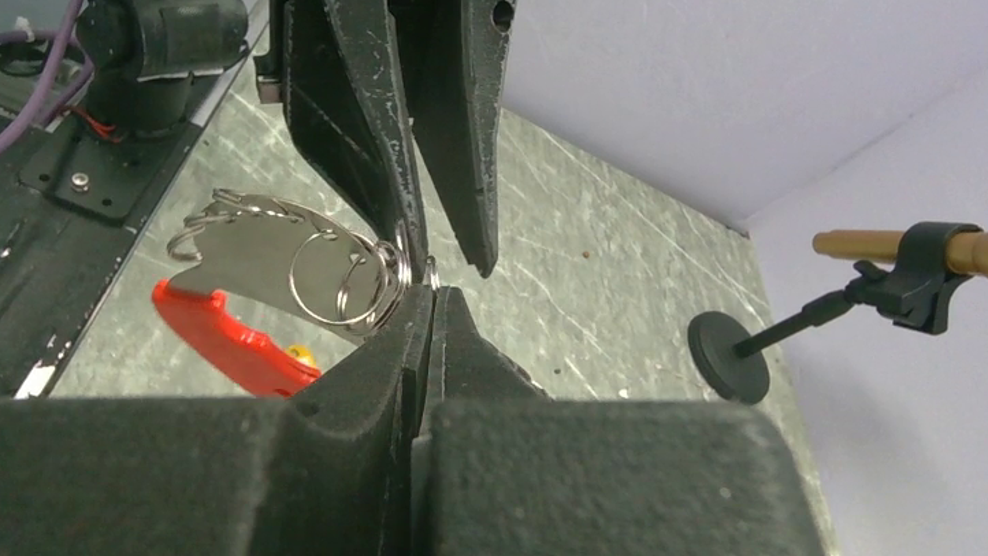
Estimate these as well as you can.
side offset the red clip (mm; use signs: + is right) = -56
